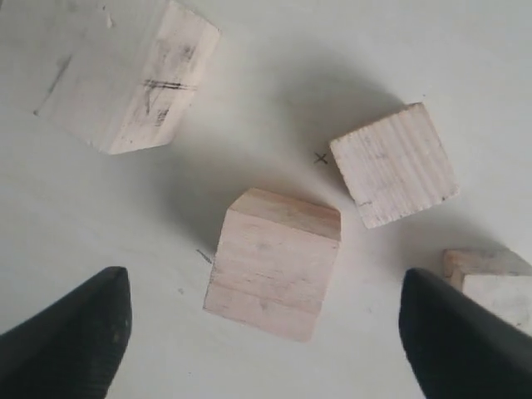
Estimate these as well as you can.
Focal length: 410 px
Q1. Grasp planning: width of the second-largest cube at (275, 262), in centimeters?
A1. In reality, the second-largest cube at (275, 262) is 6.0 centimeters wide.

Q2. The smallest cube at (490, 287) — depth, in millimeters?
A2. The camera sees the smallest cube at (490, 287) at a depth of 216 millimeters.

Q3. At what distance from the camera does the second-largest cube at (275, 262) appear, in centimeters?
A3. Relative to the camera, the second-largest cube at (275, 262) sits at a depth of 21.0 centimeters.

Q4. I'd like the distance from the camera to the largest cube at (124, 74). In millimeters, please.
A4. The largest cube at (124, 74) appears at a camera distance of 193 millimeters.

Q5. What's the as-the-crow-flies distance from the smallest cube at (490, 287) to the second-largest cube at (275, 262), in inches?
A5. A straight line from the smallest cube at (490, 287) to the second-largest cube at (275, 262) would be 4.5 inches long.

